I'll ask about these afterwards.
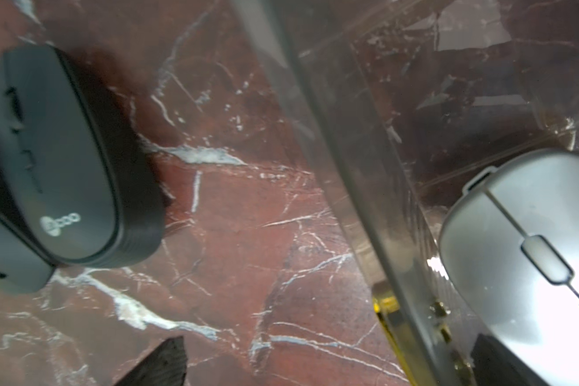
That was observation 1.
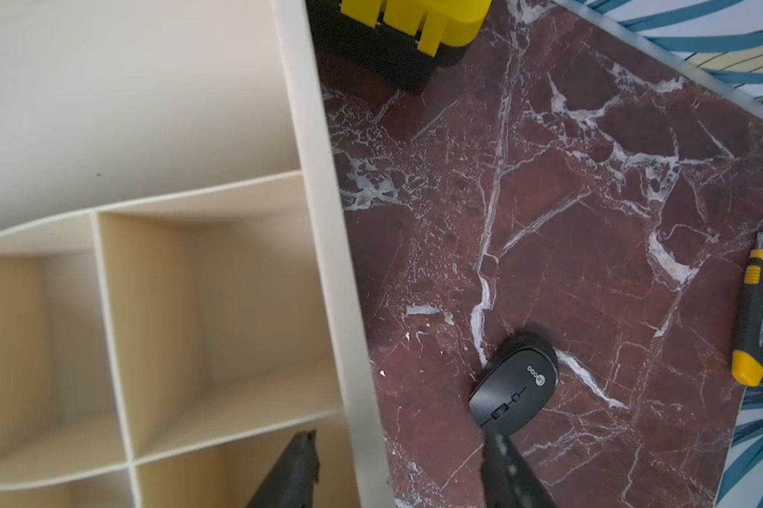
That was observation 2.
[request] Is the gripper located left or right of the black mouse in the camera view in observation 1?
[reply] right
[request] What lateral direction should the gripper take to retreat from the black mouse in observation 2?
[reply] left
